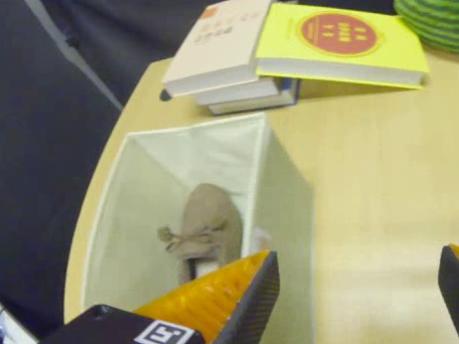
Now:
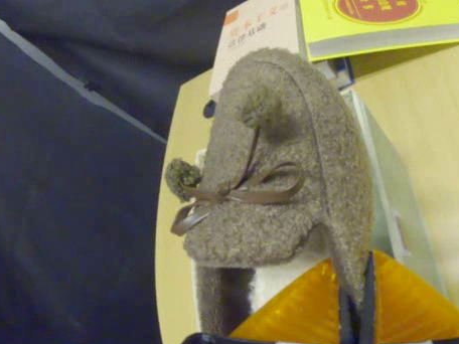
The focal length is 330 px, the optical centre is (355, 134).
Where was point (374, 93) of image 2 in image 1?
[308, 119]
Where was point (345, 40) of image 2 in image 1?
[294, 63]
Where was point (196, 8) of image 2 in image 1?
out of view
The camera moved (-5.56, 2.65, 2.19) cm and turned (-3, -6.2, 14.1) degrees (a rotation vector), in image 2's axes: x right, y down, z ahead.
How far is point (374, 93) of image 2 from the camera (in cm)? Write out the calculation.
In image 1: (308, 119)
Lens distortion: too large to triangulate
Estimated depth ≈ 51.8 cm
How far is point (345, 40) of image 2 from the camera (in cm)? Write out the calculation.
In image 1: (294, 63)
Lens distortion: too large to triangulate
Estimated depth ≈ 44.4 cm
